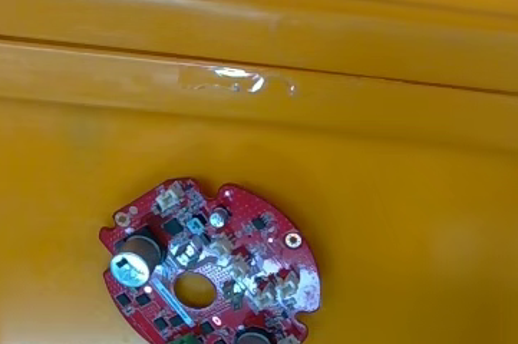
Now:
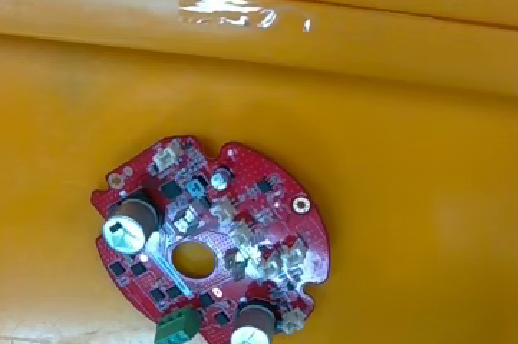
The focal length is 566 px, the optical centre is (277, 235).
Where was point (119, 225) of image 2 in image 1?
[125, 261]
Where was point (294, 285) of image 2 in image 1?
[288, 314]
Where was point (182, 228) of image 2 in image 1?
[184, 262]
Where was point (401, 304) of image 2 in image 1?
[389, 330]
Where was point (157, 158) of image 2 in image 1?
[159, 199]
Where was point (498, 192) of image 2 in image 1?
[477, 226]
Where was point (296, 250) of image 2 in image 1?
[289, 281]
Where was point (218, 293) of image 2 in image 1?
[218, 321]
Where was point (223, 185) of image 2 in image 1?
[220, 223]
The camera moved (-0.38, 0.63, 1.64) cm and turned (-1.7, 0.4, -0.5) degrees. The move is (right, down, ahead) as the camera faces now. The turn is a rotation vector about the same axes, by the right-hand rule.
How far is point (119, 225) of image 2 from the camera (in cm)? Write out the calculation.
Match in image 1: (125, 261)
Lens distortion: small
Without the rotation = (125, 261) rotated by (1.7, -0.4, 0.5) degrees = (121, 243)
Parallax in y = 243 - 225 = 18 px
Pixels from centre = 243 - 235 = 8 px
Depth = (focal length × move down - pixels from centre × move ahead) / parallax = (566 × 0.63 - 8 × 1.64) / 18 = (356.58 - 13.12) / 18 = 343.46 / 18 = 19.1 cm
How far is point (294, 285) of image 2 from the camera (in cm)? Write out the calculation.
Match in image 1: (288, 314)
Lens distortion: small
Without the rotation = (288, 314) rotated by (1.7, -0.4, 0.5) degrees = (283, 297)
Parallax in y = 297 - 285 = 12 px
Pixels from centre = 297 - 235 = 62 px
Depth = (focal length × move down - pixels from centre × move ahead) / parallax = (566 × 0.63 - 62 × 1.64) / 12 = (356.58 - 101.68) / 12 = 254.9 / 12 = 21.2 cm
